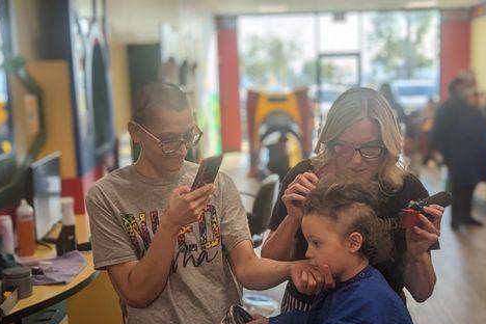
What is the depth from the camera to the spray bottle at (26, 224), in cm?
286.3
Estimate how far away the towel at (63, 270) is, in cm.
254.9
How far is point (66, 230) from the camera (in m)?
2.88
